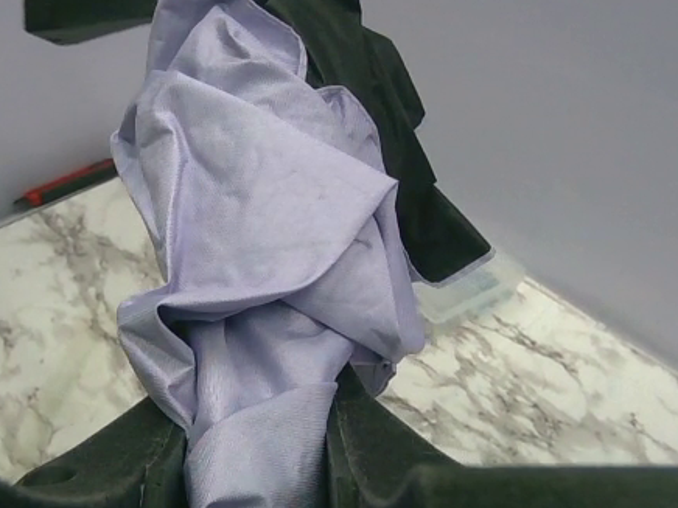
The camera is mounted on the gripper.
[request] What is the distance between the camera and the lavender canopy near (260, 216) (mm)?
[reply] about 106 mm
[request] how much farther is the spot at (534, 174) compared to the spot at (672, 87)
In mm, please.
[reply] about 128 mm
[request] Compute the norm of the vector from the lavender canopy near (260, 216) to the spot at (118, 351). In mm, please.
[reply] about 537 mm
[request] Farther one, the spot at (619, 219) or the spot at (226, 146)?
[reply] the spot at (619, 219)
